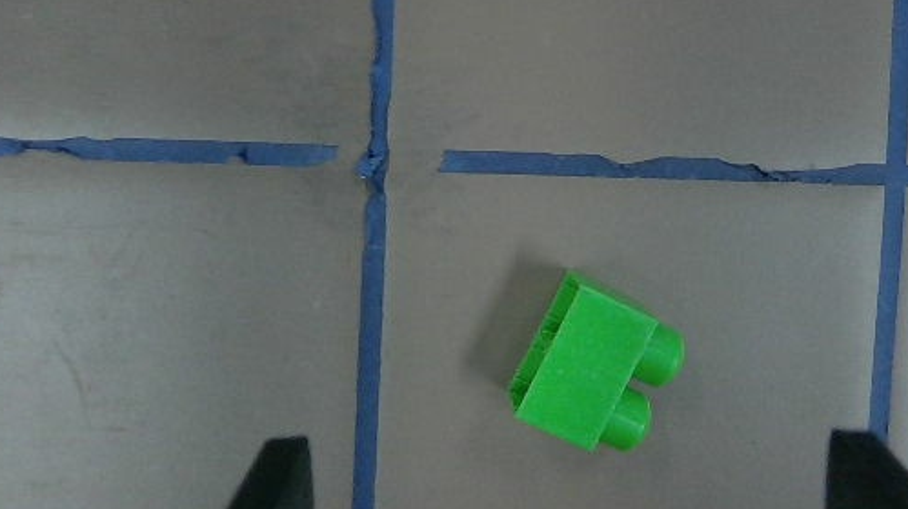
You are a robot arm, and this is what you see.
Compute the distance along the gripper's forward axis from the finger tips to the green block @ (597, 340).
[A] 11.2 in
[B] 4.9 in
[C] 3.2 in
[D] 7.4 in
D
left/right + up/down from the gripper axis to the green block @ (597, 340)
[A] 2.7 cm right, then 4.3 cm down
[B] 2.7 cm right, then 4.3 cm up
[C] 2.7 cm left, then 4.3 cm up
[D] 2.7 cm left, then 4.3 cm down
A
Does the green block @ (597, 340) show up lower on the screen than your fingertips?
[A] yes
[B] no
B
